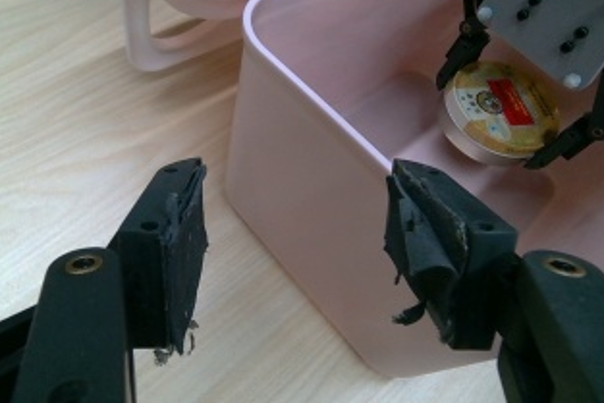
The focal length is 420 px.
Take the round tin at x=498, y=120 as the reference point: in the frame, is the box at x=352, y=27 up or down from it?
up
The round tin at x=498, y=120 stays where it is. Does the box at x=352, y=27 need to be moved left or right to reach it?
right
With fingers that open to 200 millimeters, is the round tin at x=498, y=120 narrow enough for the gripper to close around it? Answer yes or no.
yes
